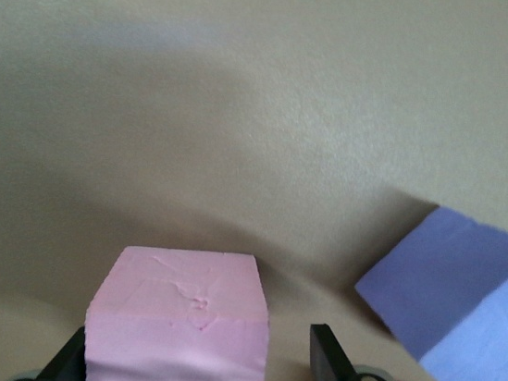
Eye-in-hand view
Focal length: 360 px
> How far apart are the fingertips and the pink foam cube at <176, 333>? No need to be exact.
5 cm
